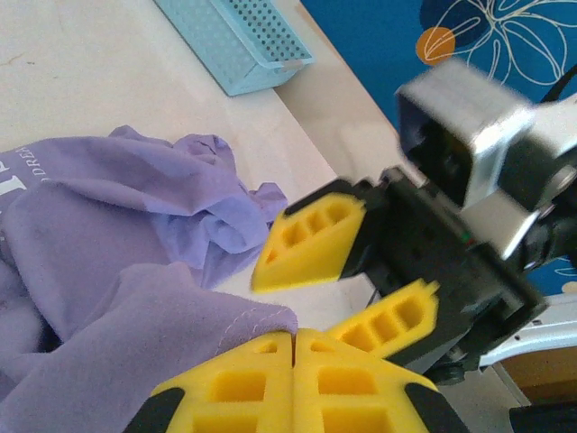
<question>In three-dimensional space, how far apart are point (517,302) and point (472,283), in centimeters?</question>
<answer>Just about 2.2 centimeters.</answer>
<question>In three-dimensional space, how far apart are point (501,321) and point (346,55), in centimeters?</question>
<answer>Just about 60.6 centimeters.</answer>
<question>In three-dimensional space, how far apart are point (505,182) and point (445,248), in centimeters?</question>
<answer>Just about 3.9 centimeters.</answer>
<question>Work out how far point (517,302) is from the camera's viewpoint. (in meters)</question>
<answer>Close to 0.145 meters.</answer>
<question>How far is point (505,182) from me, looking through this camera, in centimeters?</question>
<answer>Approximately 12.9 centimeters.</answer>
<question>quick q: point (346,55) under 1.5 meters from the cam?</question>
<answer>yes</answer>
